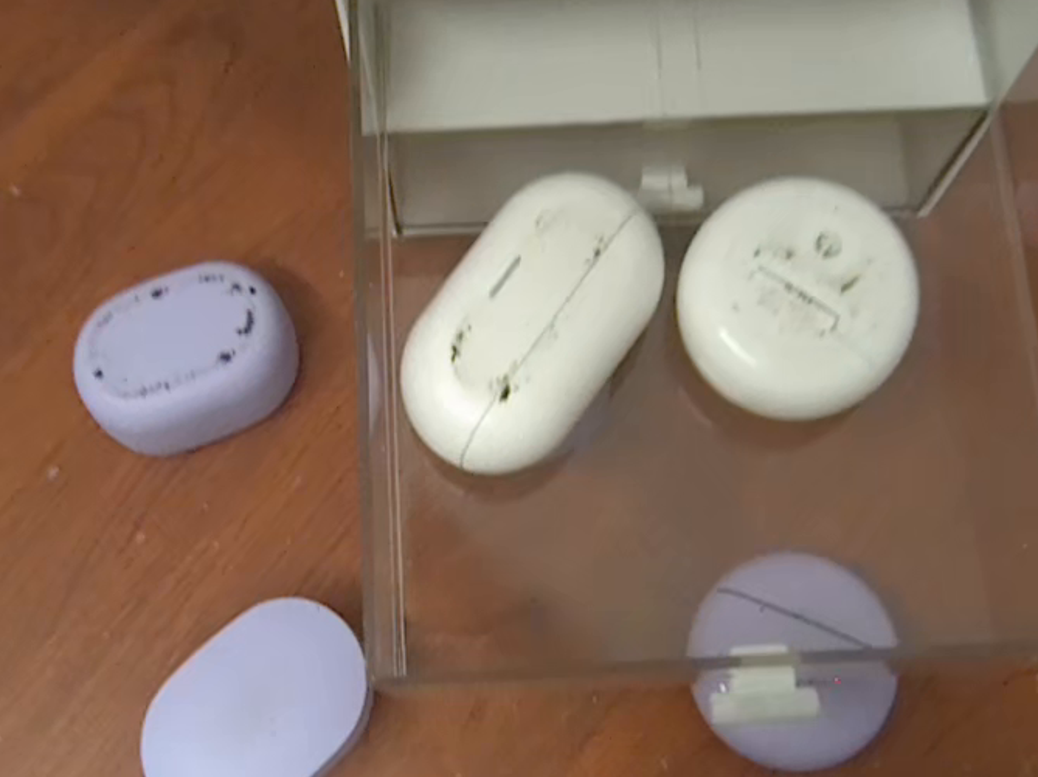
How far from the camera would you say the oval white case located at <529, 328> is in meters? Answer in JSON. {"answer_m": 0.211}
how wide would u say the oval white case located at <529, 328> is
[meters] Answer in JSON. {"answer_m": 0.038}
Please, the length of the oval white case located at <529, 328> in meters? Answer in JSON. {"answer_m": 0.065}
